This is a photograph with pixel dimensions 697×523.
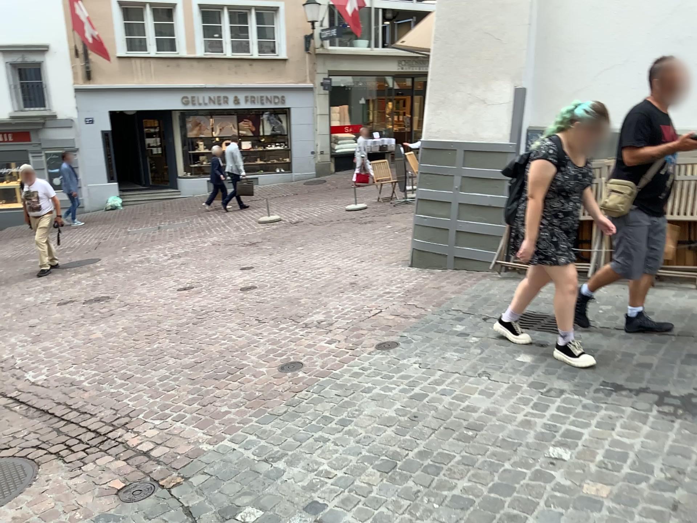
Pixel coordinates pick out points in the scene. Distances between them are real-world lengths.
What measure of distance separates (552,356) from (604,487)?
57.3 inches

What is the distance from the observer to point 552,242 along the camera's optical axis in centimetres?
332

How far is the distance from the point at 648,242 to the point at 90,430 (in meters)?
3.54

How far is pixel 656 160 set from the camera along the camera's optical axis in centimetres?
339

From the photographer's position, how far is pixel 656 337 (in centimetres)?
389

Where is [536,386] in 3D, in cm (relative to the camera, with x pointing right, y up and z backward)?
(110, -71, -331)

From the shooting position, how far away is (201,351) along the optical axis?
4.58 m

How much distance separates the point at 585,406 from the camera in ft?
9.93

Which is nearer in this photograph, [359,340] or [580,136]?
[580,136]

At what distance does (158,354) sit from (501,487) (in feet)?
10.1

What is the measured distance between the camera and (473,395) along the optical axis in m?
3.28

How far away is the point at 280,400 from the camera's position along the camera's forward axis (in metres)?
3.53

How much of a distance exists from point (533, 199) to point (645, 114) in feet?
2.67

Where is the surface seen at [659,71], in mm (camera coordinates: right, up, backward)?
(1874, 1131, -3436)

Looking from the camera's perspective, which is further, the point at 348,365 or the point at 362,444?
the point at 348,365

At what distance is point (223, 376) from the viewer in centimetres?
403

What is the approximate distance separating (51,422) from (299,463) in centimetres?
181

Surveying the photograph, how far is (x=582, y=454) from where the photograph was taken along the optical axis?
258 centimetres

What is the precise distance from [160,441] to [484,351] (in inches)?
83.8

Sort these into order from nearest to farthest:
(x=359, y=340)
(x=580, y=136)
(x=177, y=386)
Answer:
(x=580, y=136) → (x=177, y=386) → (x=359, y=340)

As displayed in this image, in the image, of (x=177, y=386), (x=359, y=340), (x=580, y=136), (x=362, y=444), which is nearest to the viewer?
(x=362, y=444)

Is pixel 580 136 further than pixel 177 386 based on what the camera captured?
No

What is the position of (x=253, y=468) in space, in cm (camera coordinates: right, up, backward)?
(-43, -100, -280)
